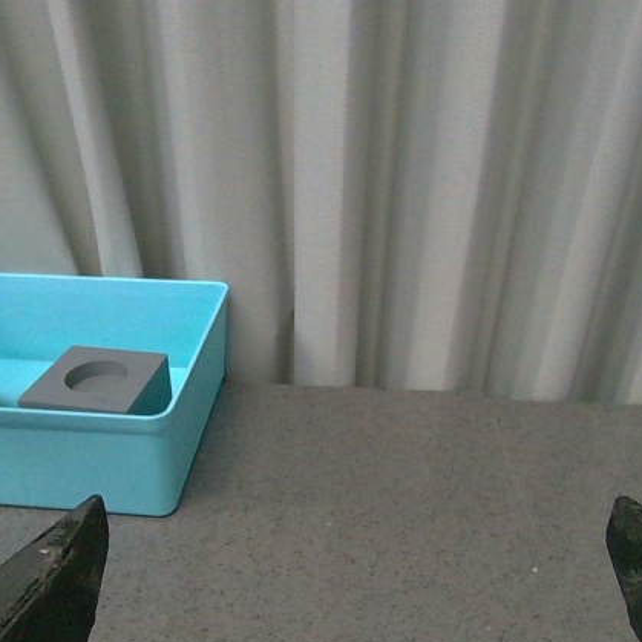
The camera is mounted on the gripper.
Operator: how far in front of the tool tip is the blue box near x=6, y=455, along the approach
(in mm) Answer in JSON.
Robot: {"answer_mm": 279}
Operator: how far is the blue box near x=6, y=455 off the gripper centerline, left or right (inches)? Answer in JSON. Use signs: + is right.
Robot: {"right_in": -8.7}
